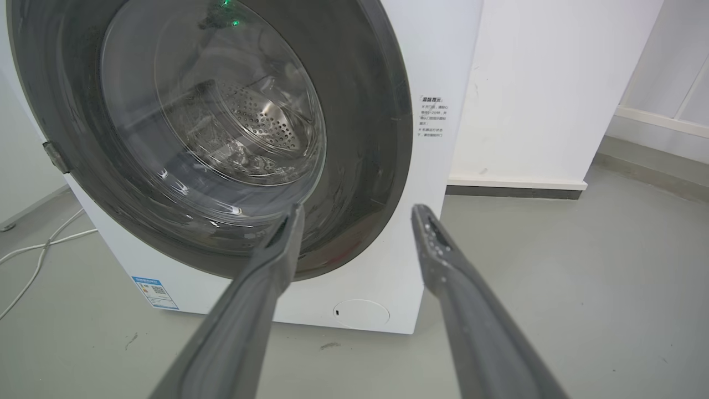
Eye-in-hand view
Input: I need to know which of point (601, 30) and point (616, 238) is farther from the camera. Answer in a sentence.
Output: Point (616, 238) is farther.
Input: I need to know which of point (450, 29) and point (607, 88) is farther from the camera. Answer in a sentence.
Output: Point (607, 88) is farther.
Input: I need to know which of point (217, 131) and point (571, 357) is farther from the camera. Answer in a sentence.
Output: Point (571, 357) is farther.
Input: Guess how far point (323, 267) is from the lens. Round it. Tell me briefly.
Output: Around 0.41 m.
